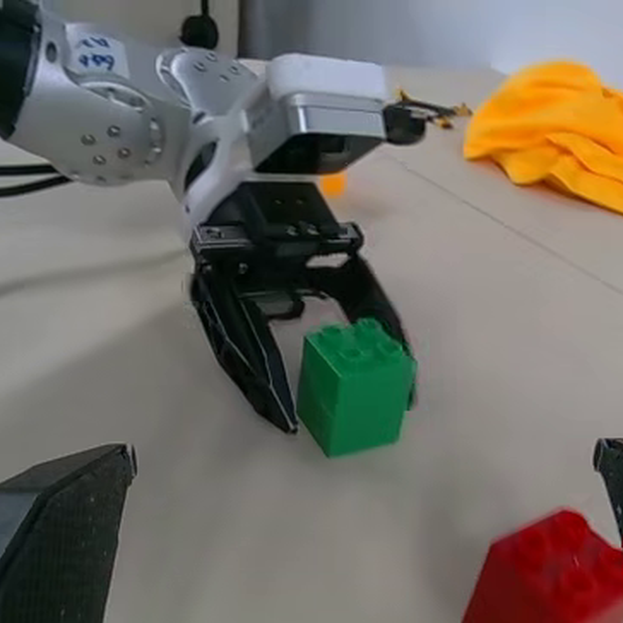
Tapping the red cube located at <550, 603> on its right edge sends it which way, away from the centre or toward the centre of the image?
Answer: toward the centre
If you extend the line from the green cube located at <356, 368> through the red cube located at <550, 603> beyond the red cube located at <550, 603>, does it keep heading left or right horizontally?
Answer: right
